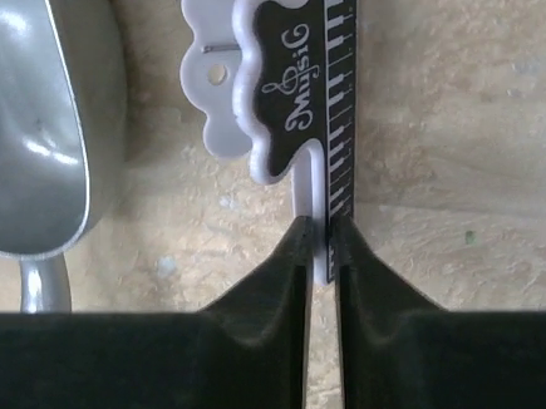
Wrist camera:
Operator: How far is pixel (x=320, y=260) located from pixel (x=363, y=245)? Give it in cm.
Robot: I'd say 2.5cm.
Operator: I want to know how far pixel (x=37, y=48) is from the camera. Give it in cm.
Robot: It's about 16.2cm away.
Operator: Work out how far pixel (x=293, y=10) is from the camera's viewpoint. Give it in cm.
Robot: It's about 10.4cm away.
Operator: does pixel (x=457, y=1) sit further than 20cm away from the lens
Reply YES or NO.
Robot: NO
